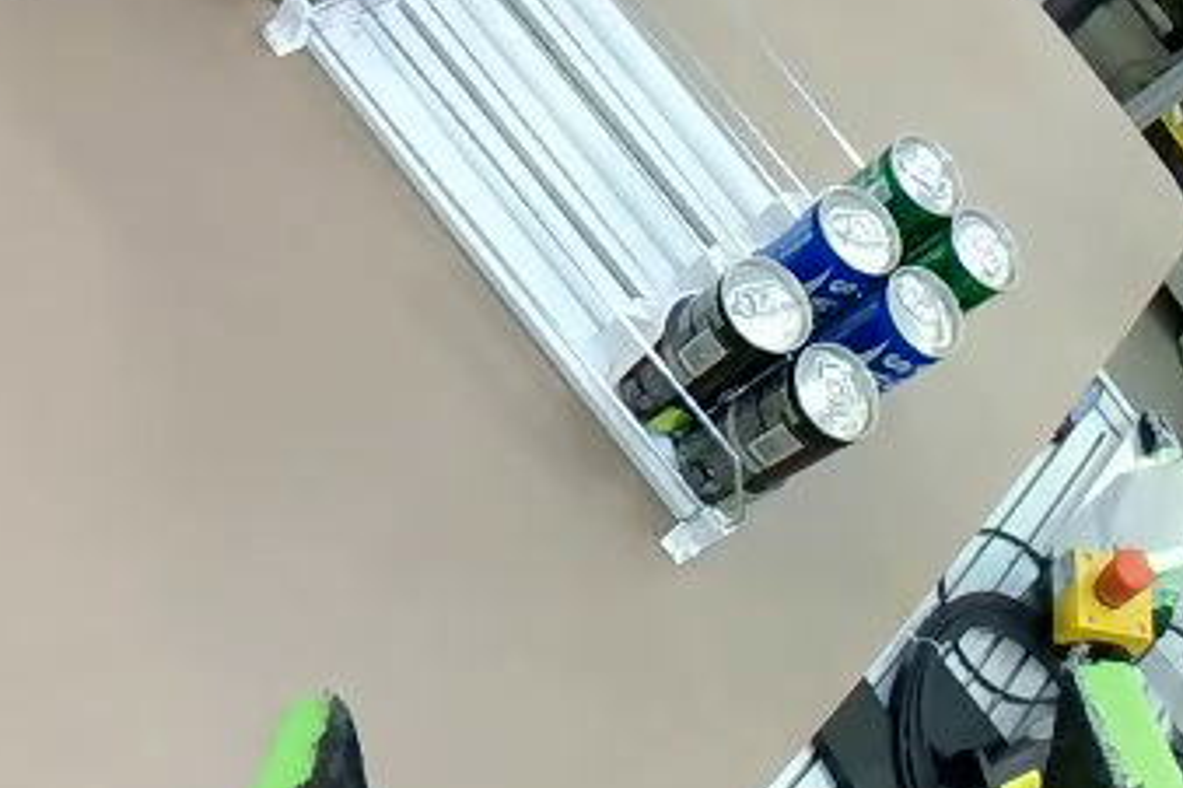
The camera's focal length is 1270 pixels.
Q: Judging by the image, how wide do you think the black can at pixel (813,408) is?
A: 0.048 meters wide.
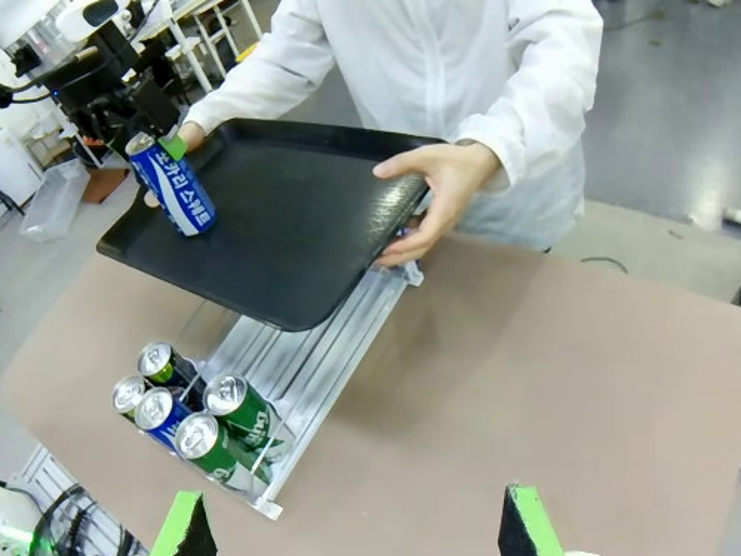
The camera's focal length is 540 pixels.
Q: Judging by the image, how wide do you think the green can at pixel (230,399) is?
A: 0.050 meters wide.
